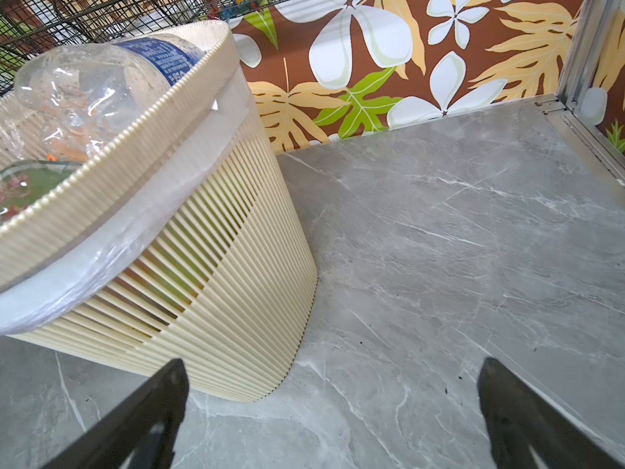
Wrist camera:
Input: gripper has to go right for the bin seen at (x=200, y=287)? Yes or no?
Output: No.
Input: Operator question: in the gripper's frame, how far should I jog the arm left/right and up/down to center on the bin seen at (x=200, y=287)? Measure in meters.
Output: Move 0.086m left and 0.046m down.
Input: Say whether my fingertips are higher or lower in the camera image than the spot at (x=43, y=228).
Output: In the camera image, the fingertips appear lower than the spot at (x=43, y=228).
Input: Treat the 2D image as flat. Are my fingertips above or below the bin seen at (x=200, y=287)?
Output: The fingertips appear below the bin seen at (x=200, y=287) in the 2D image.
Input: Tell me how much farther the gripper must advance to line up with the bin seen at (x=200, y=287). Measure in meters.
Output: It's 0.093m.
